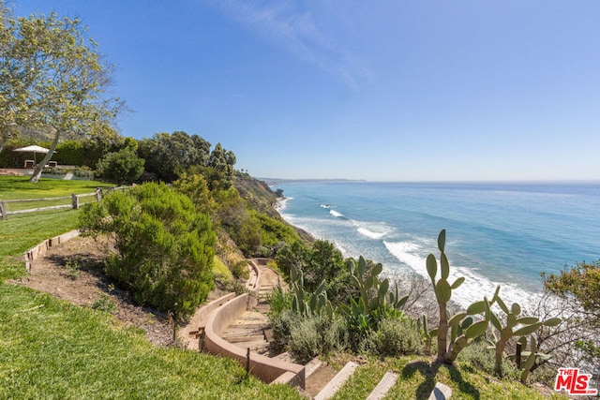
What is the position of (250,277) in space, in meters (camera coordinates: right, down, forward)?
(-2.82, 4.46, 15.82)

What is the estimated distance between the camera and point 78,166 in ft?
106

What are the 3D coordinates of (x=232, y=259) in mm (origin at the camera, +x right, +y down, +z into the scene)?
(-4119, 3580, 16719)

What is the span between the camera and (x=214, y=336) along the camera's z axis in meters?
5.53

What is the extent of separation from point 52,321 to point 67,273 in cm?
279

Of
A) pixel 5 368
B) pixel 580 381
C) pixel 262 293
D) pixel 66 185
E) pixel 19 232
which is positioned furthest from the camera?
pixel 66 185

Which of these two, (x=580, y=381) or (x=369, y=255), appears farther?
(x=369, y=255)

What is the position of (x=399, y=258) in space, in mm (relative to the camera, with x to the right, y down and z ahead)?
(10406, 6058, 28750)

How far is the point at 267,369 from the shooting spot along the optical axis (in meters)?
4.23

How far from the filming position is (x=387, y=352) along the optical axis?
16.5 ft

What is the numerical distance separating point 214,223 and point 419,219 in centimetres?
4700

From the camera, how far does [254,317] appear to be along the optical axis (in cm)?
970

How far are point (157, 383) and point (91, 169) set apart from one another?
36.5 meters

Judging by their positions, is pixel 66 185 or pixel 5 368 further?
pixel 66 185

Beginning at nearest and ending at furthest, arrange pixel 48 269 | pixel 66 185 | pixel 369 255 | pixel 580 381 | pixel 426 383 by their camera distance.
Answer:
pixel 426 383 < pixel 580 381 < pixel 48 269 < pixel 66 185 < pixel 369 255

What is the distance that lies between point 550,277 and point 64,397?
1418 cm

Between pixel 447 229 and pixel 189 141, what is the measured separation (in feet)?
132

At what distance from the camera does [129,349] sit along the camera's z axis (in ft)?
13.2

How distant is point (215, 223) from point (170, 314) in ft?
26.8

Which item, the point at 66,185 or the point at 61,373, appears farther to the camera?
the point at 66,185

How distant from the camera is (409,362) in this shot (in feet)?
15.4

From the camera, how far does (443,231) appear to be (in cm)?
473

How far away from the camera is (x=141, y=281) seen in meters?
6.54
